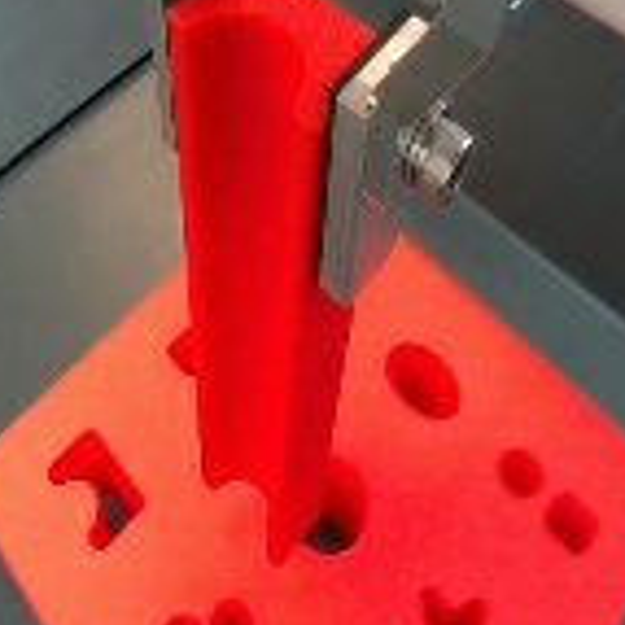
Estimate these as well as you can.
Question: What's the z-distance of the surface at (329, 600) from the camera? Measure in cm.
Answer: 27.6 centimeters from the camera.

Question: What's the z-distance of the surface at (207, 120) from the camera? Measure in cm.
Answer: 13.5 centimeters from the camera.

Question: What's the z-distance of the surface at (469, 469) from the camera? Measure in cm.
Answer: 30.9 centimeters from the camera.

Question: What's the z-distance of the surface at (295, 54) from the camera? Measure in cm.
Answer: 12.3 centimeters from the camera.

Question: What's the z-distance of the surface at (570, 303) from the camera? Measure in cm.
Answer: 42.0 centimeters from the camera.

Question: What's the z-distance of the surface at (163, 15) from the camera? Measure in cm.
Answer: 12.6 centimeters from the camera.

